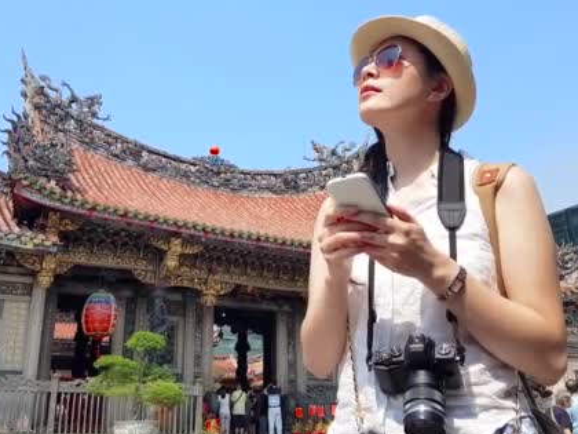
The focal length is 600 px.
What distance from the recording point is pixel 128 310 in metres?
11.1

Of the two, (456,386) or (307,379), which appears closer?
(456,386)

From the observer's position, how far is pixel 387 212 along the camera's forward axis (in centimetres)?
110

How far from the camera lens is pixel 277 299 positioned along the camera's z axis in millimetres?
12789

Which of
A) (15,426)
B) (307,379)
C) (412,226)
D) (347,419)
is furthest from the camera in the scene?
(307,379)

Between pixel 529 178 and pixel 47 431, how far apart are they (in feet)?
27.6

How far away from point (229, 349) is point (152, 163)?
1809cm

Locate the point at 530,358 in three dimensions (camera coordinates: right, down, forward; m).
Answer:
(0.47, 0.28, 1.21)

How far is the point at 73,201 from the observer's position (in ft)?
29.4

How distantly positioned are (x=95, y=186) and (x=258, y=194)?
4.70 meters

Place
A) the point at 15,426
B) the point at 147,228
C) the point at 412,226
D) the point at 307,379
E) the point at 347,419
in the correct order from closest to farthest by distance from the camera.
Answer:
the point at 412,226
the point at 347,419
the point at 15,426
the point at 147,228
the point at 307,379

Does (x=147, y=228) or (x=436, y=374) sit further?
(x=147, y=228)

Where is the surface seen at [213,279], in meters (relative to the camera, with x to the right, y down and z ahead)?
(-1.41, 1.16, 11.23)

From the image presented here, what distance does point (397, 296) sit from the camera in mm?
1332

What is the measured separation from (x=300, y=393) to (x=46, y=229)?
5.99m

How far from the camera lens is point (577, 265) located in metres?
15.1

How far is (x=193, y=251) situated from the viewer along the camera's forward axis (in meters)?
10.6

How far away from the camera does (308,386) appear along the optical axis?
1244 cm

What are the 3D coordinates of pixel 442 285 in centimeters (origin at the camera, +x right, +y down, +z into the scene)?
(29, 13, 115)

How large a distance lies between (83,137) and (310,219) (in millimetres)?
5525

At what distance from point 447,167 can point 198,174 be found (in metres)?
13.2

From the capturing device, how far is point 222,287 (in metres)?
11.3

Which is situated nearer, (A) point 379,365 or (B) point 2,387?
(A) point 379,365
